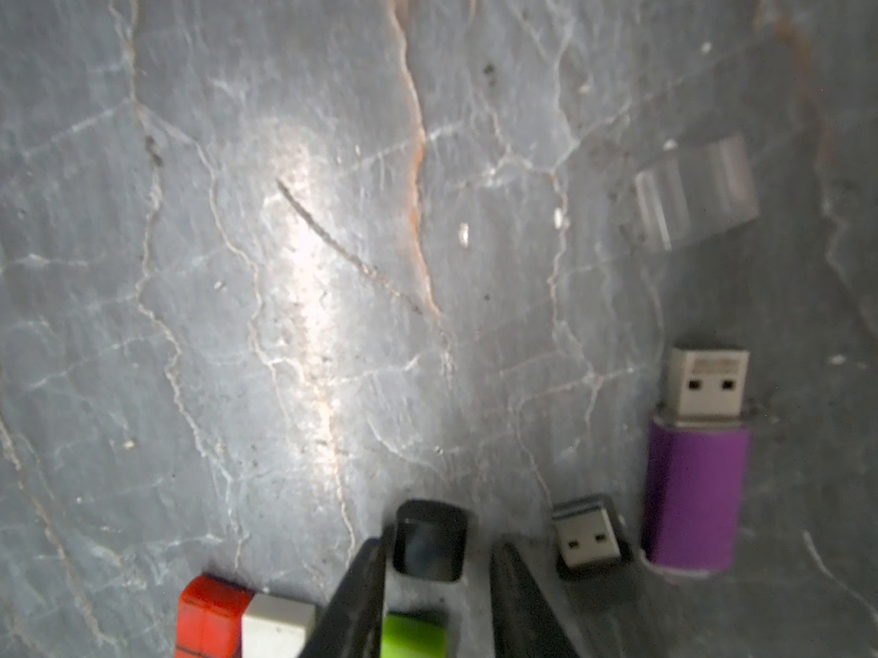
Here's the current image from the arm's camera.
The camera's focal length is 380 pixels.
shift to point the jaws at the white drive at (276,640): Left by 4.5 centimeters / down by 2.4 centimeters.
the green usb drive at (413,646) target offset from the jaw tips: Left by 0.8 centimeters / down by 1.9 centimeters / back by 0.9 centimeters.
L/R of the red drive at (208,631) w.r.t. gripper: Left.
the small dark drive at (588,538) lateral position vs fingertips: Right by 3.1 centimeters.
sideways offset of the purple drive at (696,488) from fingertips: Right by 5.0 centimeters.
